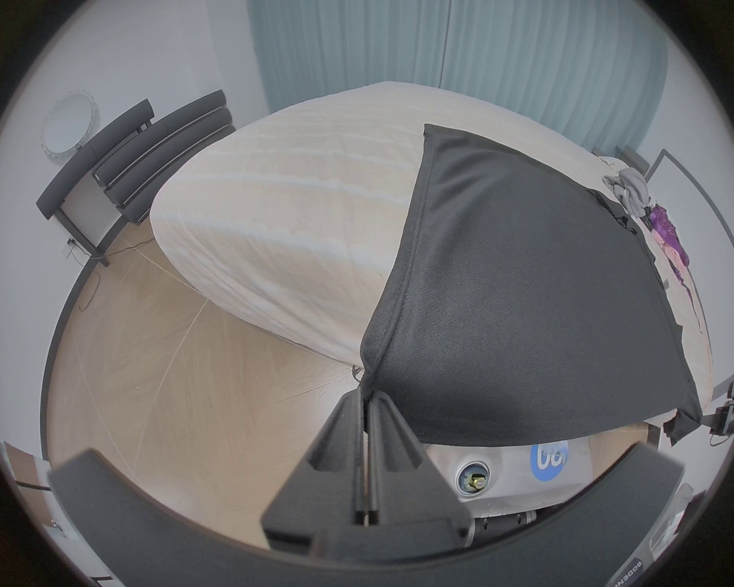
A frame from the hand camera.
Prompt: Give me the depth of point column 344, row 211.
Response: around 0.18 m

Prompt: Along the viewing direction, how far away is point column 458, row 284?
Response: around 0.14 m

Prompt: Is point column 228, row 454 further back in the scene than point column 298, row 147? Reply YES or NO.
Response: YES

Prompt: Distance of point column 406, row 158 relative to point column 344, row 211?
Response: around 0.14 m

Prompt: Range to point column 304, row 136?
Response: around 0.28 m

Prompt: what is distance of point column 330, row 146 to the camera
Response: around 0.25 m

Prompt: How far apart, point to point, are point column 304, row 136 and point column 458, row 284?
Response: around 0.35 m

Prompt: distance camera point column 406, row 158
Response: around 0.24 m

